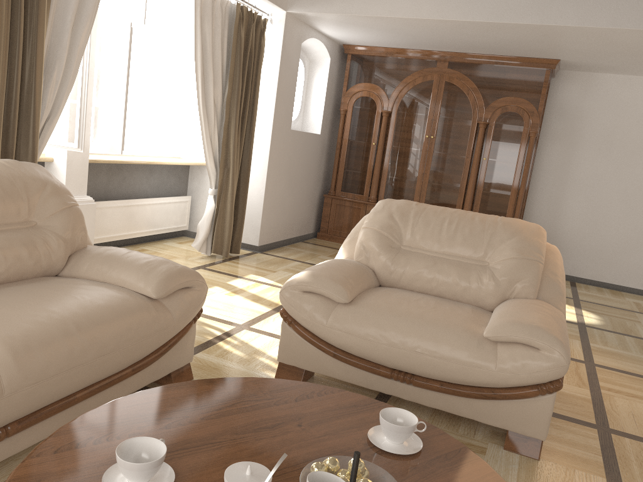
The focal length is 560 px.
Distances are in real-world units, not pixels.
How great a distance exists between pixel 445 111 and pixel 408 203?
3.32 metres

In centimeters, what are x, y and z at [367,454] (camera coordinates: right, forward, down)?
(12, 143, 55)

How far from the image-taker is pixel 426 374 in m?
2.42

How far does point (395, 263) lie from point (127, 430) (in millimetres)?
1825

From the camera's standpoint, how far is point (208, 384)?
170 cm

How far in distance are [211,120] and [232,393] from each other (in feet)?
11.3

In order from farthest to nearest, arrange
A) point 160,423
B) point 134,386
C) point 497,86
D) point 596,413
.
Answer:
point 497,86, point 596,413, point 134,386, point 160,423

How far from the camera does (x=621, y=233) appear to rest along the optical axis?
611 cm

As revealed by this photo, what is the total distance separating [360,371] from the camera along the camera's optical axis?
2570 millimetres

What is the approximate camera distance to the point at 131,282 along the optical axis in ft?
7.50

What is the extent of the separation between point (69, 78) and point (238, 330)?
1.79 m

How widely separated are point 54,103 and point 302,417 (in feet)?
8.60

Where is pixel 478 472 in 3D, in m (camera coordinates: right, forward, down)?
(0.40, 1.42, 0.59)

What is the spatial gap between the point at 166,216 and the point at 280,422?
417 centimetres

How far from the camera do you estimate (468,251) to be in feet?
9.53

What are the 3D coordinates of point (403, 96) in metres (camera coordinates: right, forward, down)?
(0.93, 6.29, -1.63)

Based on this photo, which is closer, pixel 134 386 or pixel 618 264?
pixel 134 386

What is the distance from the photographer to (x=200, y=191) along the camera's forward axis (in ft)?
18.9

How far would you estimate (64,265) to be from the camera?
2408 mm

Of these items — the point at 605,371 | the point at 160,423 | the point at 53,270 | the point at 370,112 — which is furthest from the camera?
the point at 370,112

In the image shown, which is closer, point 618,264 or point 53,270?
point 53,270

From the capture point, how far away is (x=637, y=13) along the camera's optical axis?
4134 mm

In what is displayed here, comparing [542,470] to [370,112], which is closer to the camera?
[542,470]
